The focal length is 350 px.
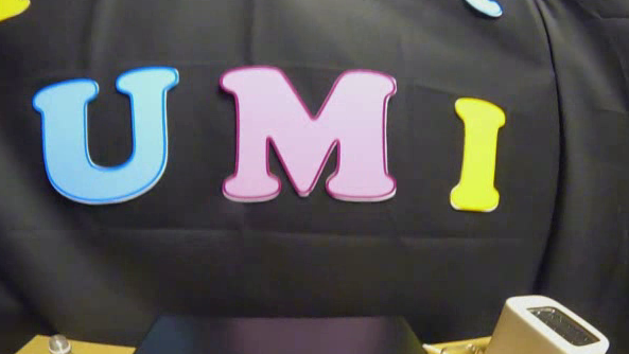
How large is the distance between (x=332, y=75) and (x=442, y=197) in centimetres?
38.2

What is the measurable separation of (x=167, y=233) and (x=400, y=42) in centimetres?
71.4

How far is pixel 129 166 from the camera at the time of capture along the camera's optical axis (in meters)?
0.641

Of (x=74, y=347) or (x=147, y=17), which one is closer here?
(x=74, y=347)

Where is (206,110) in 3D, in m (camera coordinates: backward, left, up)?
(-0.667, 0.208, 0.160)

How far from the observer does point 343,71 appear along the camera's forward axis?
2.349ft

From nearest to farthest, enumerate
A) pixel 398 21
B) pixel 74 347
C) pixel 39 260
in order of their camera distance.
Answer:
pixel 74 347
pixel 39 260
pixel 398 21

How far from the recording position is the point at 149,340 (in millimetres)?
301

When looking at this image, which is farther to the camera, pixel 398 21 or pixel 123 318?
pixel 398 21

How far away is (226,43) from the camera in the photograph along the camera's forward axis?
67.5 cm

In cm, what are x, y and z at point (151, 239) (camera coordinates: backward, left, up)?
(-65.0, 33.6, -13.8)

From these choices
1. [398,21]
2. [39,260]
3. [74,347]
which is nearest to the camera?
[74,347]

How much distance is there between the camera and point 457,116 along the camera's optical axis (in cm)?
76.3

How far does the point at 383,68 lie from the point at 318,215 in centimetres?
40.1

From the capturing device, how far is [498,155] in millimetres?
785

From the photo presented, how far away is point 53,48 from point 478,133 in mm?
1022

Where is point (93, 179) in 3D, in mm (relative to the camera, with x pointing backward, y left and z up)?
(-626, 455, 16)

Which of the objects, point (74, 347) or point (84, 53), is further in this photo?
point (84, 53)

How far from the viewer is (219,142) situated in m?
0.672

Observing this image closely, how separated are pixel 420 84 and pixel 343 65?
0.592 ft

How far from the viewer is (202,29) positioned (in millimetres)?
666

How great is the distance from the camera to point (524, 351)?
0.427 metres

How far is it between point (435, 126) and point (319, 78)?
0.277 metres
